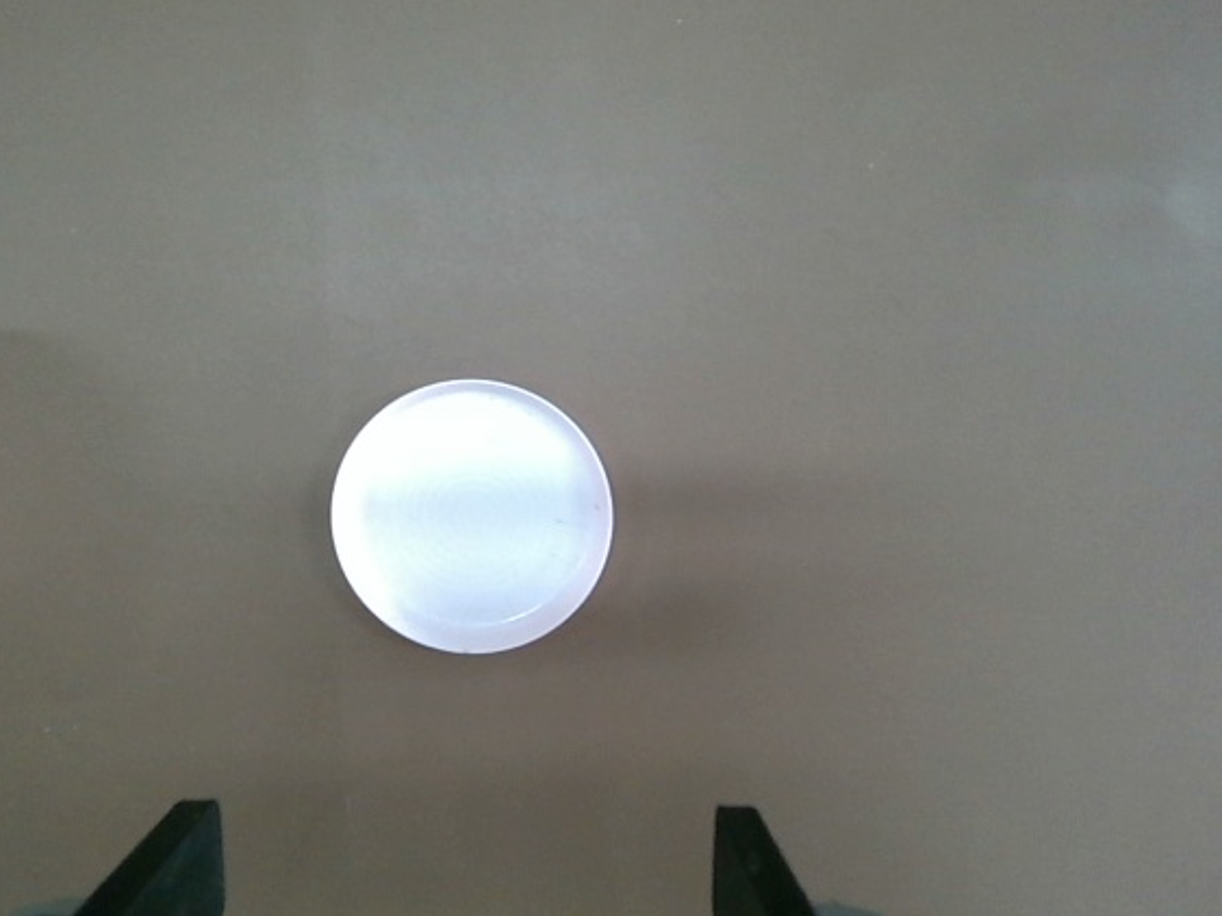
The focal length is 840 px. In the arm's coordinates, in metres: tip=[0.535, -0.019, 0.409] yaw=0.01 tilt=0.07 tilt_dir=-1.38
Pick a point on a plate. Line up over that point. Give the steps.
Plate: pixel (472, 511)
Spot straight below the gripper: (503, 497)
Error right in the picture: about -0.021 m
Error up in the picture: about -0.009 m
Picture right, in the arm's axes = (cos(yaw), sin(yaw)) = (cos(0.01), sin(0.01)) = (1.000, 0.010)
Picture up, in the arm's axes = (-sin(yaw), cos(yaw)) = (-0.010, 1.000)
Move = error right * picture right + error up * picture up = -0.021 * (1.000, 0.010) + (-0.009) * (-0.010, 1.000) = (-0.021, -0.009) m
New position = tip + move = (0.535, -0.019) + (-0.021, -0.009) = (0.514, -0.028) m
Length of the move = sqrt((-0.021)^2 + (-0.009)^2) = 0.023 m
Lined up to begin with (within 0.02 m)? 0.023 >= 0.02, so no
